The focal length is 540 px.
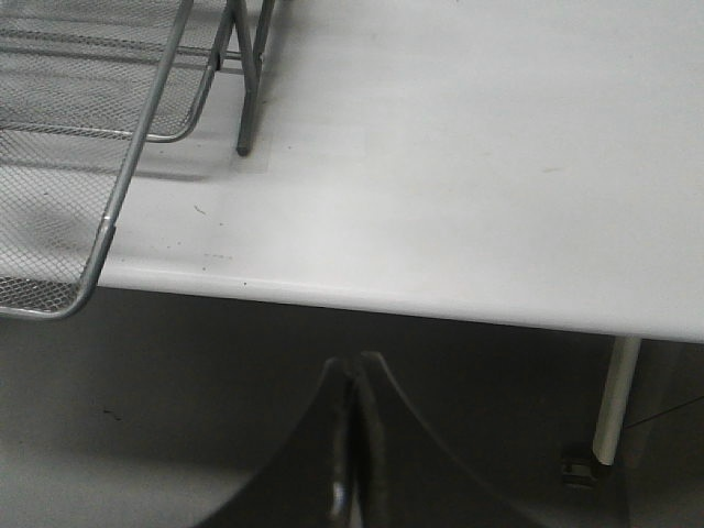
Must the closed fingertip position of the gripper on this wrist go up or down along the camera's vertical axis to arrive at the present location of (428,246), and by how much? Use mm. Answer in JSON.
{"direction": "up", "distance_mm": 35}

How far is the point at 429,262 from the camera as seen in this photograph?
385mm

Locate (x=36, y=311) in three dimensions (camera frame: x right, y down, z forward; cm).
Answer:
(-15.2, 3.0, 26.7)

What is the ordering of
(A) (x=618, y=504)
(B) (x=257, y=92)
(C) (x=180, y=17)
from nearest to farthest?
(C) (x=180, y=17), (B) (x=257, y=92), (A) (x=618, y=504)

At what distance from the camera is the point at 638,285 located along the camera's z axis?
378 mm

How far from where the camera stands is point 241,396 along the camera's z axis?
1044 mm

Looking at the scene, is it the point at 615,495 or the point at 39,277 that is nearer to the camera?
the point at 39,277

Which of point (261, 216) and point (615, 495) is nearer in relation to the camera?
point (261, 216)

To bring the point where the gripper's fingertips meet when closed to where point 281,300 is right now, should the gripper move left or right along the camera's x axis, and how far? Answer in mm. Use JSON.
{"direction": "left", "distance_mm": 50}

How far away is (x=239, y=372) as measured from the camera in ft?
3.31

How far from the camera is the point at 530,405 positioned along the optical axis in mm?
980

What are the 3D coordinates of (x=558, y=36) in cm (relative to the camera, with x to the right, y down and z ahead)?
(18.8, -19.3, 49.1)

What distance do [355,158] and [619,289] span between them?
0.697ft

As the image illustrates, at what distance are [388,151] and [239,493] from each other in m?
0.38

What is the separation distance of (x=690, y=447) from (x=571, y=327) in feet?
2.30

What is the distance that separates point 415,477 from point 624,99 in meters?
0.47

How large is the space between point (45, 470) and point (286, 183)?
927 mm

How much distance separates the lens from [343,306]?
375 millimetres

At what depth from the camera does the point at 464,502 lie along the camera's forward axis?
63 mm

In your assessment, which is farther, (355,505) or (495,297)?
(495,297)

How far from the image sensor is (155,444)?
3.424ft

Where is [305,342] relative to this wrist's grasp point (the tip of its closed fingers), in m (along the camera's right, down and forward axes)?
(-0.080, 0.130, 0.842)

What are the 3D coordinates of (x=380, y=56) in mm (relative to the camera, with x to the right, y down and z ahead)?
(28, -171, 477)

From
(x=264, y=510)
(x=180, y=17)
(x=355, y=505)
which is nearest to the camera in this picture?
(x=264, y=510)

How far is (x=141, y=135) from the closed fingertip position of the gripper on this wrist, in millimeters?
217

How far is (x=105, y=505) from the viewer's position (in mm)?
1005

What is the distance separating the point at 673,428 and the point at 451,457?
3.220 feet
